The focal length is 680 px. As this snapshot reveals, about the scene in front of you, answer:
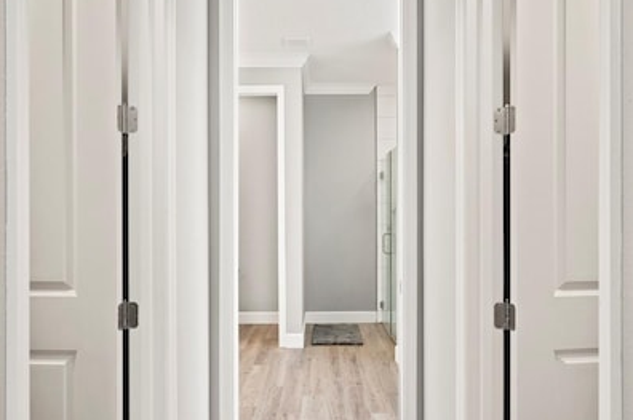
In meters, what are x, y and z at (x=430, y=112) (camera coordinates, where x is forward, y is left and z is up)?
(2.80, -0.47, 0.40)

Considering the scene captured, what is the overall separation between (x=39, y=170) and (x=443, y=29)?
1.50m

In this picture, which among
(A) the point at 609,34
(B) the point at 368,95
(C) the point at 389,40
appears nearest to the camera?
(A) the point at 609,34

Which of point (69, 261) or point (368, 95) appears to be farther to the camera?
point (368, 95)

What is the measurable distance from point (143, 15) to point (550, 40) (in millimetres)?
1221

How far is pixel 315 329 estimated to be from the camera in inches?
288

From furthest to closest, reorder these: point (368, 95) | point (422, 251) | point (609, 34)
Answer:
point (368, 95), point (422, 251), point (609, 34)

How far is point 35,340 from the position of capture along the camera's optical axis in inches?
81.5

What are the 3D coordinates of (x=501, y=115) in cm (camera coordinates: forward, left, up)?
(204, -55, 28)

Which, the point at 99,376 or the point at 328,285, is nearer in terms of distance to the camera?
the point at 99,376

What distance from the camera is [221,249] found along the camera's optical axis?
300 centimetres

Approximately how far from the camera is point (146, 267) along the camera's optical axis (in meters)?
2.03

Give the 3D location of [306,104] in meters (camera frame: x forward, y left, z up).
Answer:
(7.70, 0.12, 1.19)

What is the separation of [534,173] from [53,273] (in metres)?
1.47

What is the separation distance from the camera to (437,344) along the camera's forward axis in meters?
2.66

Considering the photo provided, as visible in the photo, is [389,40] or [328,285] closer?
[389,40]

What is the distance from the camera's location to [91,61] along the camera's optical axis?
2032 mm

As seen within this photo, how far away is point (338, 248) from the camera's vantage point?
7.78 meters

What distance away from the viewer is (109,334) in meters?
2.01

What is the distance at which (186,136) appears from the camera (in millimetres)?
2445

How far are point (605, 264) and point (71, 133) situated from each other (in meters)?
1.57

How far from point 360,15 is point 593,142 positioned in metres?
3.13

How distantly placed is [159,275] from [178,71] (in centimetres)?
69
